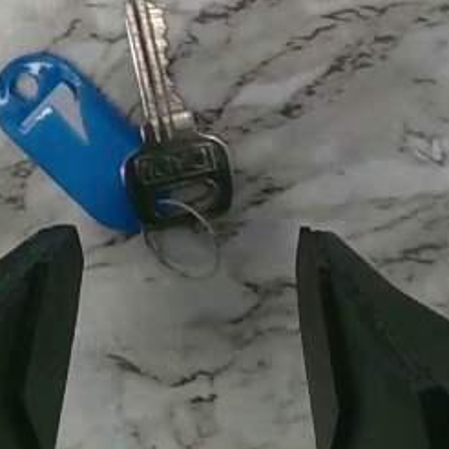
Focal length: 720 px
Prompt: If the glossy blue oval plastic tag at column 57, row 117 is struck on the side facing toward the silver metal key at column 183, row 163, which way does it get knocked from the camera's view, left or right?
Response: Left

Prompt: Moving the glossy blue oval plastic tag at column 57, row 117 away from the photo's centre by pulling: which side is the puller on, right or left?
Response: Left

